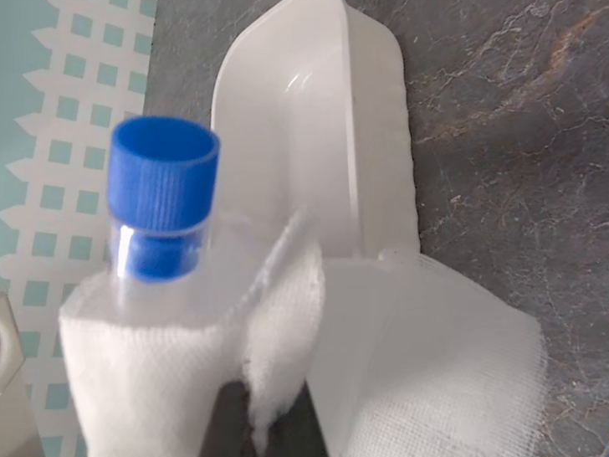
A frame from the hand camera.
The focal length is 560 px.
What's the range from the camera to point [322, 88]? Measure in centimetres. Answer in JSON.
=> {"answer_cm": 43.7}
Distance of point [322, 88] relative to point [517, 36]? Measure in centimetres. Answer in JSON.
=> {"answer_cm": 16.4}
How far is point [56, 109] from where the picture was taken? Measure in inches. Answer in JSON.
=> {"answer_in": 30.2}
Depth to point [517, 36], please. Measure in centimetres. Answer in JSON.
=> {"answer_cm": 31.1}
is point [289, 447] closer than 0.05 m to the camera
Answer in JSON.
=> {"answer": false}
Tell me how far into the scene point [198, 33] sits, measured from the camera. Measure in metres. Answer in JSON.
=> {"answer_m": 0.641}
